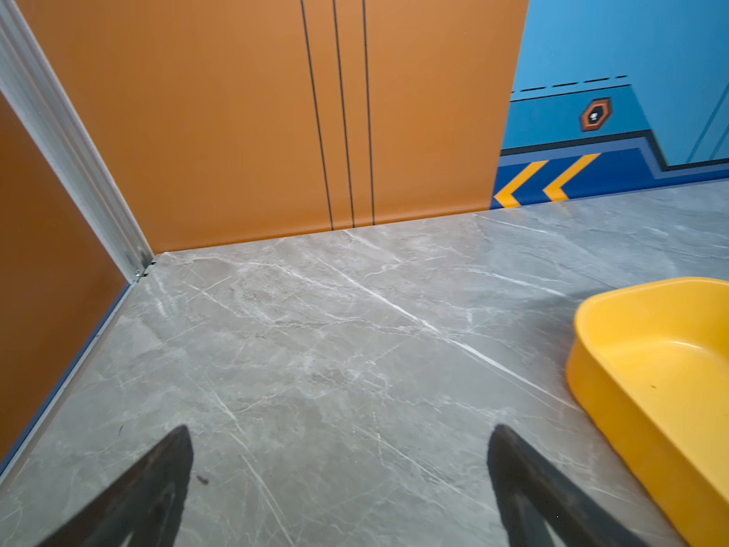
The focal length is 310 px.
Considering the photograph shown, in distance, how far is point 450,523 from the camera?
0.214 meters

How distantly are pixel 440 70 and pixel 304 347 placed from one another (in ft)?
1.254

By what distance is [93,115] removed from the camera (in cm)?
38.8

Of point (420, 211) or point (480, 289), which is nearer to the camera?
point (480, 289)

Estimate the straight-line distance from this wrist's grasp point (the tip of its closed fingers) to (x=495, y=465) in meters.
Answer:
0.047

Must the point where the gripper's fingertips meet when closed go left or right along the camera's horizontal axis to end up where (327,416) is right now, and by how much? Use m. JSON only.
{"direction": "left", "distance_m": 0.027}

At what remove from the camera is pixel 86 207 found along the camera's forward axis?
0.405 metres

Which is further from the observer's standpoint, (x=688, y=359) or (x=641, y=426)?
(x=688, y=359)

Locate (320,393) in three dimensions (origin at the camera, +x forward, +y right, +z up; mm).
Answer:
(289, -42, -106)

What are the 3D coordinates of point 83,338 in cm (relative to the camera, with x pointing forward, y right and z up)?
(37.3, -36.3, -7.9)

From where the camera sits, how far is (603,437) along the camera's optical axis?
25.0 cm

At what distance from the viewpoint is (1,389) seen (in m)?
0.279

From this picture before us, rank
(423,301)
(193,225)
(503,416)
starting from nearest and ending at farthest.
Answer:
(503,416)
(423,301)
(193,225)

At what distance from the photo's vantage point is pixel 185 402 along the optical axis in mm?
288

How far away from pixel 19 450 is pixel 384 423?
0.337 meters

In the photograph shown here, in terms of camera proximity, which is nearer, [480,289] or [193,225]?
[480,289]

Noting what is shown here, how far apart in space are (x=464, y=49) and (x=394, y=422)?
0.433 metres

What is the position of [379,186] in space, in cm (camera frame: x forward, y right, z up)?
(49.8, 2.2, 13.2)

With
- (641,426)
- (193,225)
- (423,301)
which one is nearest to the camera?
(641,426)

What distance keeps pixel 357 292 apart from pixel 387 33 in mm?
309

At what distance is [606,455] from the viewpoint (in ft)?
0.788

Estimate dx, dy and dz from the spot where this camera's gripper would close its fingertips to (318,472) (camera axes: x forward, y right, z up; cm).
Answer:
(14.5, -3.0, -9.6)

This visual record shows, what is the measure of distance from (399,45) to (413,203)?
21.1 centimetres

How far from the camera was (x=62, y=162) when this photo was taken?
0.373 meters

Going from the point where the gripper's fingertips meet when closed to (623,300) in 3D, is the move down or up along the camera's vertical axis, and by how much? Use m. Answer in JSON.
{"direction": "up", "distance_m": 0.028}

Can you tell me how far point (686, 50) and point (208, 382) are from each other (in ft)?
2.394

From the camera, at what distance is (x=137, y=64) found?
0.365 metres
